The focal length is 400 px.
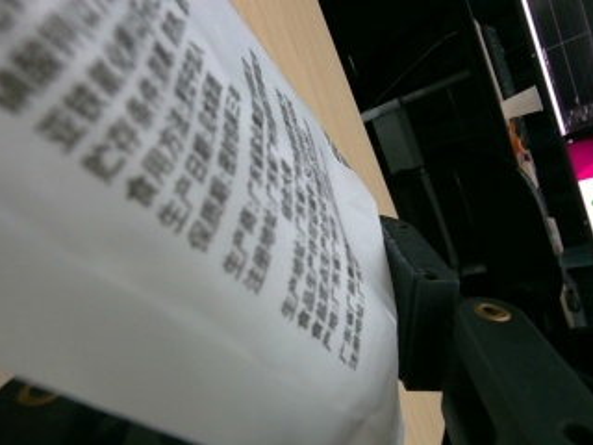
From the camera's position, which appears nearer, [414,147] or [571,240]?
[414,147]

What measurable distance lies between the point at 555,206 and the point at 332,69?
193.1 centimetres

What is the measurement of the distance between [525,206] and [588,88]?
3.072 feet

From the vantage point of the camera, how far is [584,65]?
71.81 inches

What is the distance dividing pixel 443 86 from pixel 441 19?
27.3 centimetres

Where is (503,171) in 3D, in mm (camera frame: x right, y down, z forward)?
(686, -169, 1348)

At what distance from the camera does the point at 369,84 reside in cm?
195.7

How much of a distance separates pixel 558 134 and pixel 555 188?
0.837 feet

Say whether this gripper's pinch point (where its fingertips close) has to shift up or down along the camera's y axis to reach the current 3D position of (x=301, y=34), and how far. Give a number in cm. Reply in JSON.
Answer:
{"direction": "up", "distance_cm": 20.4}

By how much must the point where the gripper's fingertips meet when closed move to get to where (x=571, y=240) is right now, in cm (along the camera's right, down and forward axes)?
(132.3, 7.9, 185.0)

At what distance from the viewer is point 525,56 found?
6.209 feet

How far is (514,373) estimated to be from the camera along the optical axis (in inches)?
2.40

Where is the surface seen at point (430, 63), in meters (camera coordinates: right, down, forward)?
(0.603, -0.713, 1.817)

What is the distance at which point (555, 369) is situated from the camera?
62 mm

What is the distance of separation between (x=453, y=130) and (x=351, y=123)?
1.508 metres

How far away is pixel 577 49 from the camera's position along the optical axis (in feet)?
5.975

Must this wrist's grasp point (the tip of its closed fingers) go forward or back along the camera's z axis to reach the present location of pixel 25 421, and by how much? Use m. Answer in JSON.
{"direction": "back", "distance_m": 0.057}

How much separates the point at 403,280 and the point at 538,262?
1513 millimetres

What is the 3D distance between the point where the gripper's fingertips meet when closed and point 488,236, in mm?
1483

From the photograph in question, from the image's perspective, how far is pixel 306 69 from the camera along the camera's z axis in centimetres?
41.2

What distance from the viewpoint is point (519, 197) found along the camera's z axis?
133.9 cm

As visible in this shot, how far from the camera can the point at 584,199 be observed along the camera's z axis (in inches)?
75.71

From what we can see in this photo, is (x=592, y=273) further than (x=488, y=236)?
Yes

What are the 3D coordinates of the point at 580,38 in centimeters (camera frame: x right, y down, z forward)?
(126.6, -82.2, 180.7)

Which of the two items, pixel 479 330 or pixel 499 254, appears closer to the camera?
pixel 479 330

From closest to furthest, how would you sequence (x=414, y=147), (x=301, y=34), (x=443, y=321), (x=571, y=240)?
(x=443, y=321), (x=301, y=34), (x=414, y=147), (x=571, y=240)

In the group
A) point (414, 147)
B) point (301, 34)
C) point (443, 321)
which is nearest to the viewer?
point (443, 321)
